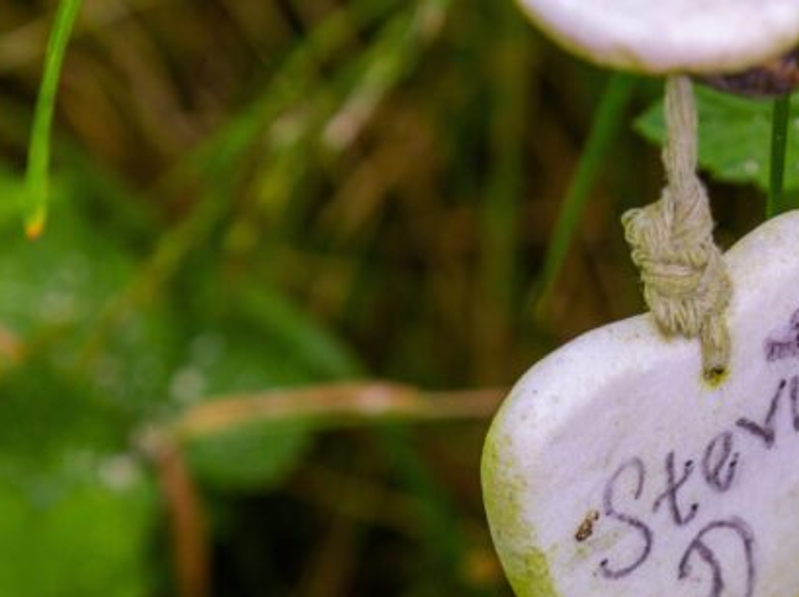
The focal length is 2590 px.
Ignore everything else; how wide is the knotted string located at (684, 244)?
About 0.9 centimeters

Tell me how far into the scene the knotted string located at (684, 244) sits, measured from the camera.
About 27.9 centimeters

